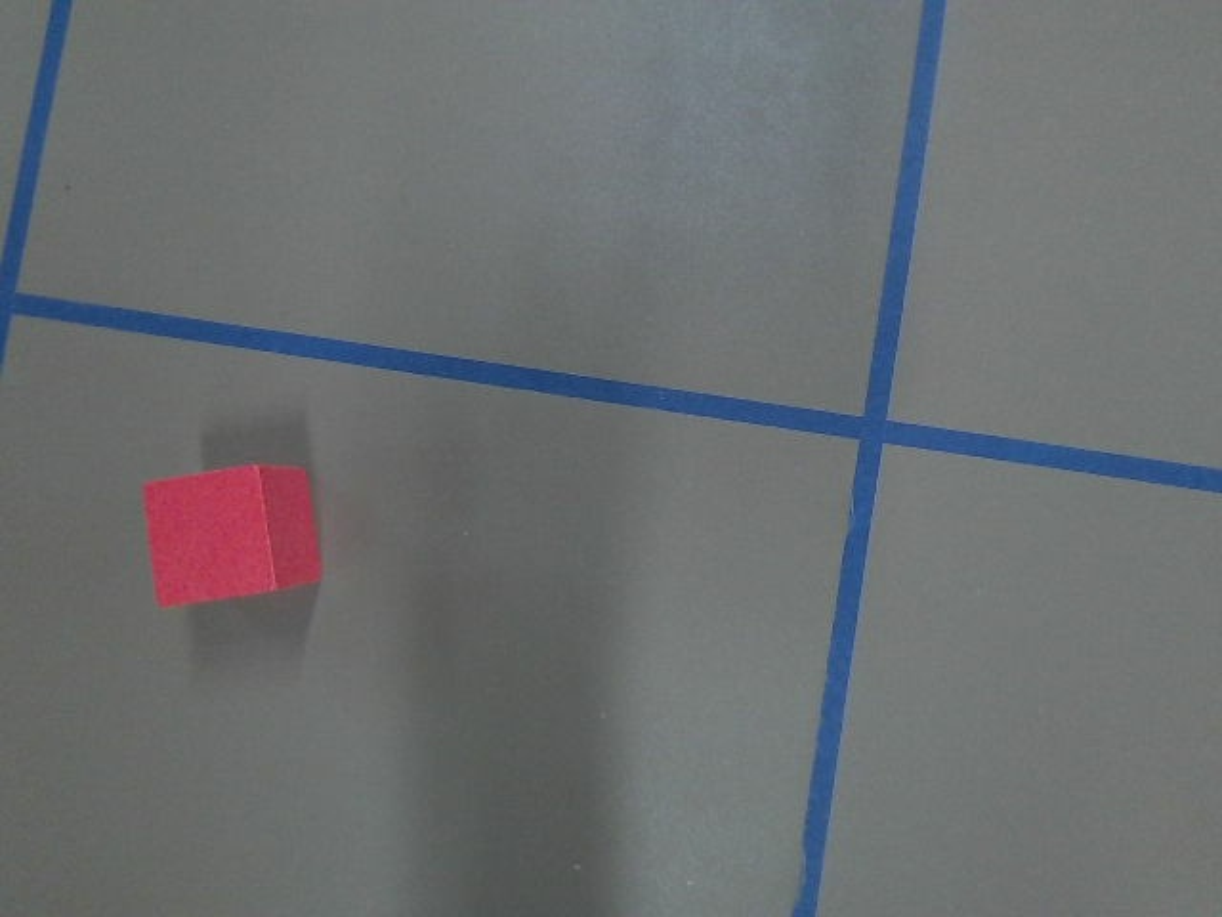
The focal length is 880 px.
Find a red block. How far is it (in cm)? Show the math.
Position in the image: (231, 530)
Edges: (223, 471), (240, 595)
Size in the image = √((240 - 223)² + (595 - 471)²) = 125 px
Actual size ≈ 5.0 cm
Depth = focal length · actual size / size in the image = 880 · 5.0 / 125 = 35.2 cm
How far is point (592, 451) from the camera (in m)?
0.39
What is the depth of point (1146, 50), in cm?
38.6
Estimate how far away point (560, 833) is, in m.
0.39
